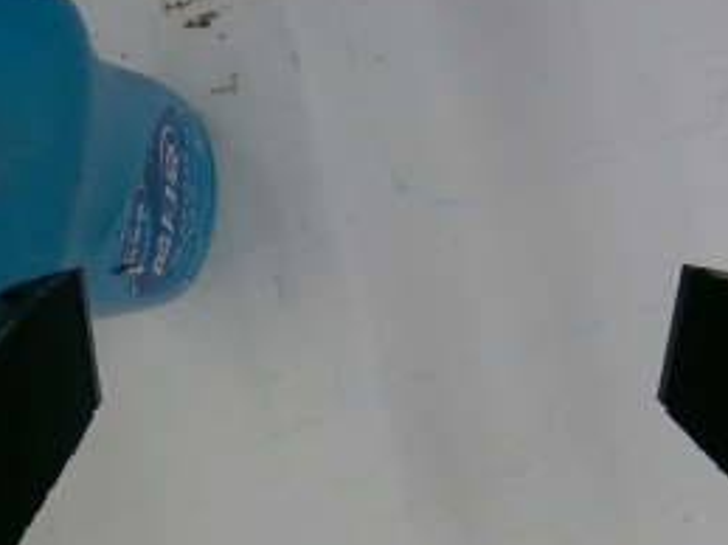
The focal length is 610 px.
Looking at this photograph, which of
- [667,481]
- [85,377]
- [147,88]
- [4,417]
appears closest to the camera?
[4,417]

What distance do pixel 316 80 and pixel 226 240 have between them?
0.085 m

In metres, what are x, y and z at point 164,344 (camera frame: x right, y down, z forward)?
(-0.093, 0.033, 0.277)

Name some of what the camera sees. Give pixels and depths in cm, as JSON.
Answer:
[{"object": "bottle", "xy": [54, 181], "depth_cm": 11.7}]

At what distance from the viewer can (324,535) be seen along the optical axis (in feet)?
0.941

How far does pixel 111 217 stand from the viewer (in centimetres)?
15.1

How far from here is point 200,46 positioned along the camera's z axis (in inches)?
10.75

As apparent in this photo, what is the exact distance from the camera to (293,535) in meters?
0.286

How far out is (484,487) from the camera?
292mm

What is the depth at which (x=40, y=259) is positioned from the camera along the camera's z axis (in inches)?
4.55

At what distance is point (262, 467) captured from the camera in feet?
0.929

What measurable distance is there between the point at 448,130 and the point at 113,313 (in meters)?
0.170

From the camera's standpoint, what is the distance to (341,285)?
28.2 centimetres

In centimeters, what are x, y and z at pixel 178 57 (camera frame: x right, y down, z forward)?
(-8.6, -10.0, 27.2)

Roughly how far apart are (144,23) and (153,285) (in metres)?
0.139

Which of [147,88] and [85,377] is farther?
[147,88]

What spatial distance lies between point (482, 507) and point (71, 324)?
24.7cm

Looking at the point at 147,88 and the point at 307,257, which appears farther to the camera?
the point at 307,257
